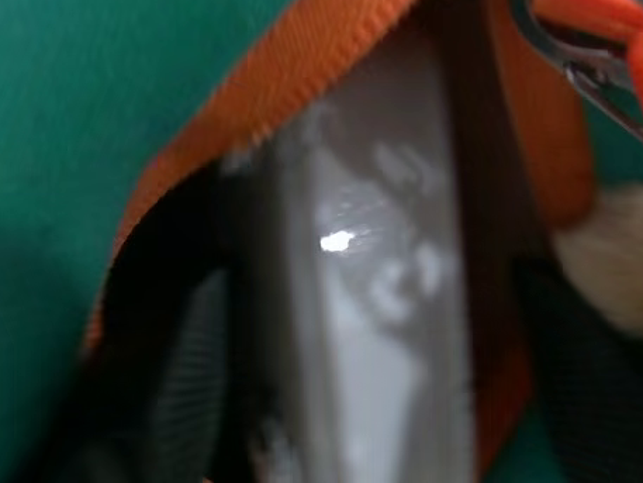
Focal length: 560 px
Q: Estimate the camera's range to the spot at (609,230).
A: 0.074 m
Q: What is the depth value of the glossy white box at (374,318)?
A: 0.080 m
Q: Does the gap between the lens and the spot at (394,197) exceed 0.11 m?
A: no
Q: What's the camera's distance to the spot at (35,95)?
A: 0.057 m
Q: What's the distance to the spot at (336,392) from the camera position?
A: 0.079 m
